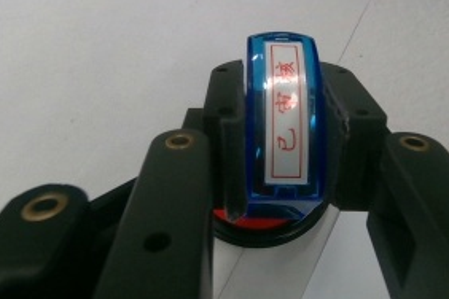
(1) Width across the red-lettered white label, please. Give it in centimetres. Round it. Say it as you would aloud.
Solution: One centimetre.
